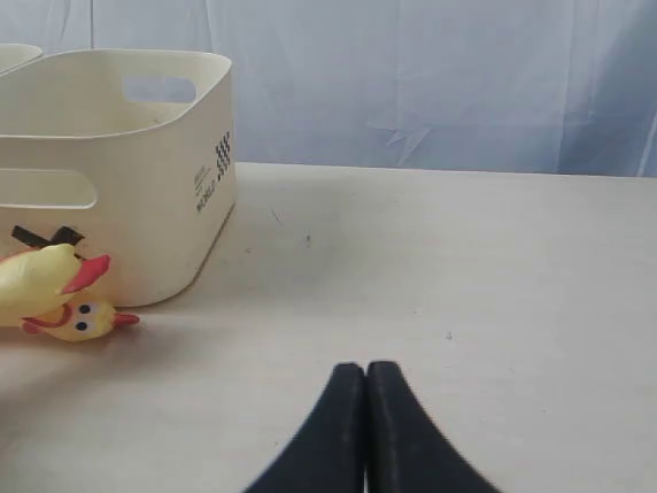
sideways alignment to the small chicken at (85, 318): 183 mm left
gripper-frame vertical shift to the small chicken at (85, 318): 102 mm down
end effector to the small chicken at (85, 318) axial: 240 mm
